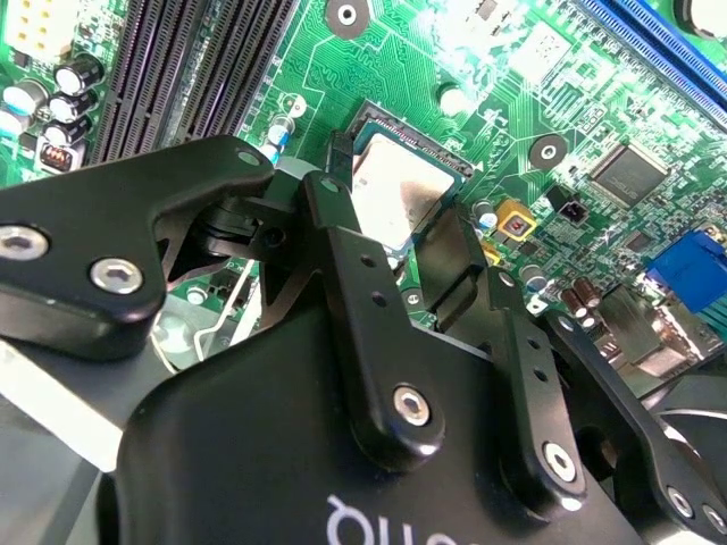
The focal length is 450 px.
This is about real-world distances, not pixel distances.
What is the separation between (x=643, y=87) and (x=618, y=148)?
0.02 meters

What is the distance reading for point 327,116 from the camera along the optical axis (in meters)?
0.14

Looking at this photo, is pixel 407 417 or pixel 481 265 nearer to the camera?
pixel 407 417

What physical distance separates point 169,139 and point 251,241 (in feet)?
0.18

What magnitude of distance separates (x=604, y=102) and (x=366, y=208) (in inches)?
3.12

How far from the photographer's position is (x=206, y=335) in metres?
0.20

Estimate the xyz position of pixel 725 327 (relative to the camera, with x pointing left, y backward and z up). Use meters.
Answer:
(-0.123, -0.151, -0.019)

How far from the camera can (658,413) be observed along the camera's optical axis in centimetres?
14.1

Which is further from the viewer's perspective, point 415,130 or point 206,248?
point 415,130

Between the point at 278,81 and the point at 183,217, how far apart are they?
0.06m

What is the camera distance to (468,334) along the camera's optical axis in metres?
0.11

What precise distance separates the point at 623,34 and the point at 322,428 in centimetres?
12.1

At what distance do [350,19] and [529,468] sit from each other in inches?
4.50

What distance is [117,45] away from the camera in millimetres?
124

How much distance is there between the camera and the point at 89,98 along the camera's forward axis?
0.422 feet

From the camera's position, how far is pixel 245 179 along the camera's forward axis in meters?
0.10

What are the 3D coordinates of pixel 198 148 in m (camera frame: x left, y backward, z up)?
(0.037, -0.102, 0.028)

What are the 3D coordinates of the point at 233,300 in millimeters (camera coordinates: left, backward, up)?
(48, -170, -11)

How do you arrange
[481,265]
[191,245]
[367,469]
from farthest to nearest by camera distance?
[481,265]
[191,245]
[367,469]

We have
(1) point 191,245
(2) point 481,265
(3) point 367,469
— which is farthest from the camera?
(2) point 481,265

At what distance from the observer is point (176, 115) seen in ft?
0.44

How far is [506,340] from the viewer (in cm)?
9.8

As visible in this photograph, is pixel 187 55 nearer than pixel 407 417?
No
